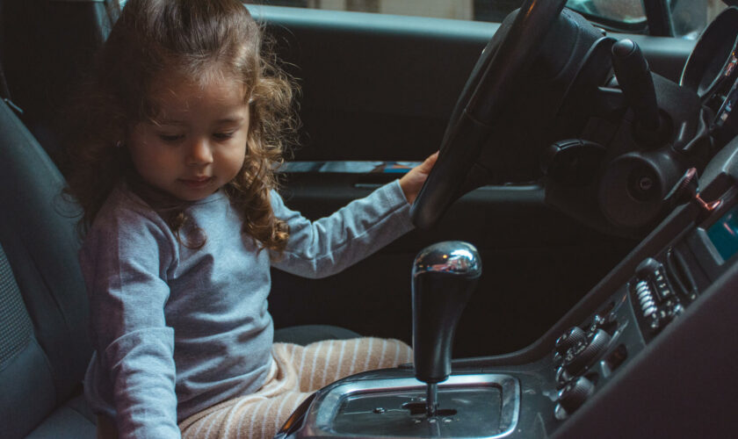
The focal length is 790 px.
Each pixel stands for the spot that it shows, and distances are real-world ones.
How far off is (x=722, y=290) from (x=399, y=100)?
3.44ft

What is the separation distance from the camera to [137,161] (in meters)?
1.04

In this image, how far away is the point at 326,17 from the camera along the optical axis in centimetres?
156

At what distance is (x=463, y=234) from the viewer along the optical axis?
61.2 inches

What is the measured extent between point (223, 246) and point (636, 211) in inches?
22.2

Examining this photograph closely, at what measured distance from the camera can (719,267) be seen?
0.64m

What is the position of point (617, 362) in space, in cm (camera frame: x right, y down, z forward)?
(21, 12, 68)

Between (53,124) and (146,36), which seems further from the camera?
(53,124)

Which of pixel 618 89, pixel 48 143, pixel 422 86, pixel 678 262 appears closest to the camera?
pixel 678 262

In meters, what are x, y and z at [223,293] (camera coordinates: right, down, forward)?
(-0.20, 0.10, 1.11)

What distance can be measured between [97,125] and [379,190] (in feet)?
1.44

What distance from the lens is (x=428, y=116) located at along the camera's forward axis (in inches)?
62.4

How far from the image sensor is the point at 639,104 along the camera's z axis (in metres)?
0.84

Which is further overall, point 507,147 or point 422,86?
point 422,86

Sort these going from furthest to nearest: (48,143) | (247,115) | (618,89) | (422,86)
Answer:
(422,86), (48,143), (247,115), (618,89)

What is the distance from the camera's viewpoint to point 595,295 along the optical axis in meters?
0.92

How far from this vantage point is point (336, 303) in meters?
1.55

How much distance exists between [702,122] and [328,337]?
0.73m

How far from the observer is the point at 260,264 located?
3.92ft

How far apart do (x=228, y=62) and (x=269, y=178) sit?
258 mm

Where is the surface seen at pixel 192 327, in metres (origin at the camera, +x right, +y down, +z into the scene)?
(-0.24, 0.15, 1.09)

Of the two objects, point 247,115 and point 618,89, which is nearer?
point 618,89

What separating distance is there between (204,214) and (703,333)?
719mm
